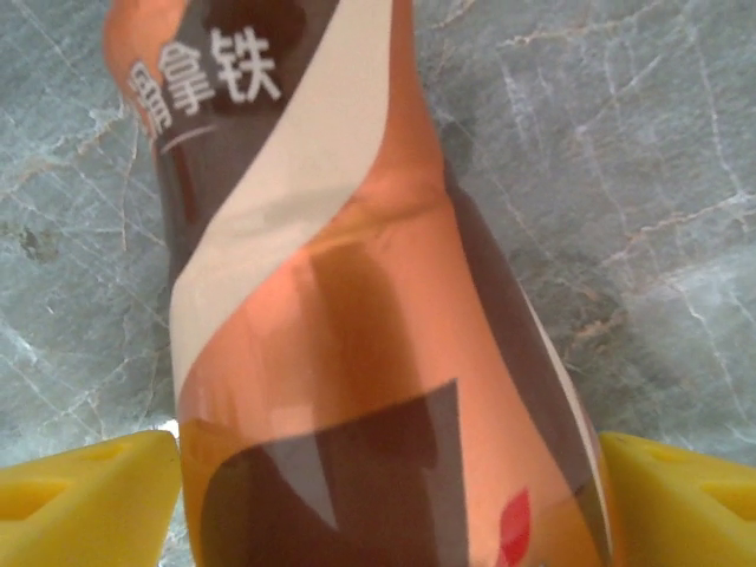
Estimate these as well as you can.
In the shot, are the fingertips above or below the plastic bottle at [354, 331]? below
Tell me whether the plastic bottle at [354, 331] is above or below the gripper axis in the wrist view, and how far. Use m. up: 0.043
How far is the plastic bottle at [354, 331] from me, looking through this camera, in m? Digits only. 0.054
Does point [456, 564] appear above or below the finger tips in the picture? below
